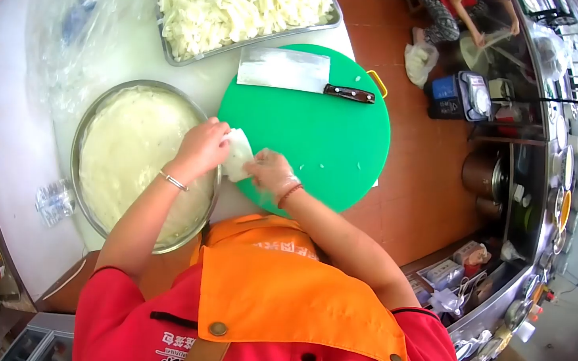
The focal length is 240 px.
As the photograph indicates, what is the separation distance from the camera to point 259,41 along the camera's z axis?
49.1 centimetres

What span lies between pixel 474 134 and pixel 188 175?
213.0 centimetres

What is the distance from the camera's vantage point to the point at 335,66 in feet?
1.731

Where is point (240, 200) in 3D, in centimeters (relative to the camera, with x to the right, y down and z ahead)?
(-11.8, 4.7, 58.3)

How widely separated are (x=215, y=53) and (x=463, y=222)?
6.366ft

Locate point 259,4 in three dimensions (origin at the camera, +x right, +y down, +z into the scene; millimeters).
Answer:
(-61, -411, 454)

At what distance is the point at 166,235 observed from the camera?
523 mm

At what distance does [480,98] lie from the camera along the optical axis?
1025mm

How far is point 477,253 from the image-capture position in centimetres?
131.5

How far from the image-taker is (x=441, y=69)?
4.367ft

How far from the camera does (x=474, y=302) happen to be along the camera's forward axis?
101.9cm

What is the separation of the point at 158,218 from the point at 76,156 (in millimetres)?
379

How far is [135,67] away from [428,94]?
1.585m

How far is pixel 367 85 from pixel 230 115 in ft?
1.087

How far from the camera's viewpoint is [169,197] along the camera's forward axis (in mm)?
362

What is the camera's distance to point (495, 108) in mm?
1345

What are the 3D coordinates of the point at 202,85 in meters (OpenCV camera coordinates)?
(-0.202, -0.231, 0.526)

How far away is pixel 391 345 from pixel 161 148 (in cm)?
54.9

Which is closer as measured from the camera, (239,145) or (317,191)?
(239,145)
